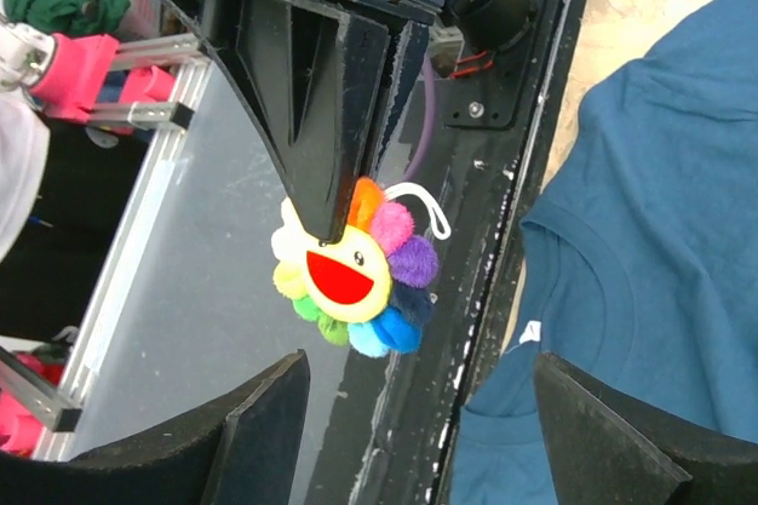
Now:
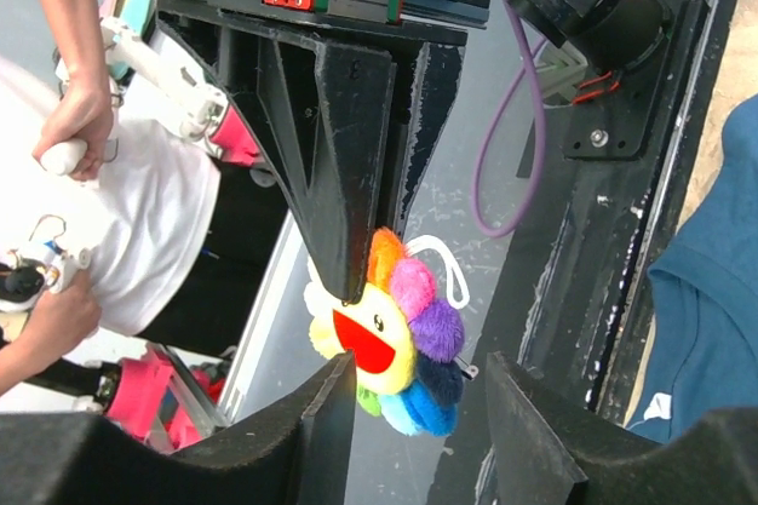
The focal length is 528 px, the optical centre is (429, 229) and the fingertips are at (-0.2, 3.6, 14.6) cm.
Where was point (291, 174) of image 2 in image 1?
[274, 128]
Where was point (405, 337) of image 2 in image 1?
[384, 269]
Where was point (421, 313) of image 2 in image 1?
[401, 247]
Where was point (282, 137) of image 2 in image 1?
[265, 92]
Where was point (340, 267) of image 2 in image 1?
[328, 210]
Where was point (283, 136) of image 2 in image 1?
[267, 91]
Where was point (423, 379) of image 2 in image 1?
[399, 303]
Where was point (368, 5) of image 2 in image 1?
out of view
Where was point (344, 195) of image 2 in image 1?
[343, 146]
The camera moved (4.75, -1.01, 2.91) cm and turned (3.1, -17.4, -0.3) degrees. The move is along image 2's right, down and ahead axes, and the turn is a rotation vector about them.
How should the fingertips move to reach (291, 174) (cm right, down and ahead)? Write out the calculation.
Same point in image 1: (274, 128)
Lens distortion: small
Without the rotation = (274, 128) rotated by (-3.1, 17.4, 0.3) degrees = (440, 161)
Disparity in x = 440 − 291 = 149 px
Pixels from centre = 440 − 429 = 11 px
Depth = (focal length × move right − pixels from centre × move ahead) / disparity = (528 × 4.75 − 11 × 2.91) / 149 = (2508 − 32.01) / 149 = 2475.99 / 149 = 16.6 cm
Right of the camera = (x − centre x) × depth / focal length = (291 − 429) × 16.6 / 528 = -4.3 cm
Down from the camera = (y − centre y) × depth / focal length = (174 − 229) × 16.6 / 528 = -1.7 cm
Offset = (right, down, depth) − fingertips = (-4.3, -1.7, 16.6) − (-0.2, 3.6, 14.6) = (-4.1, -5.3, 2.0) cm
If I closed now, would that point be between the fingertips? no
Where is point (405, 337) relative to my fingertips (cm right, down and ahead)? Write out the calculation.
Same point in image 1: (384, 269)
Lens distortion: small
Without the rotation = (384, 269) rotated by (-3.1, 17.4, 0.3) degrees = (546, 299)
Disparity in x = 546 − 405 = 141 px
Pixels from centre = 546 − 429 = 117 px
Depth = (focal length × move right − pixels from centre × move ahead) / disparity = (528 × 4.75 − 117 × 2.91) / 141 = (2508 − 340.47) / 141 = 2167.53 / 141 = 15.4 cm
Right of the camera = (x − centre x) × depth / focal length = (405 − 429) × 15.4 / 528 = -0.7 cm
Down from the camera = (y − centre y) × depth / focal length = (337 − 229) × 15.4 / 528 = 3.1 cm
Offset = (right, down, depth) − fingertips = (-0.7, 3.1, 15.4) − (-0.2, 3.6, 14.6) = (-0.5, -0.5, 0.8) cm
If I closed now, would that point be between the fingertips? maybe
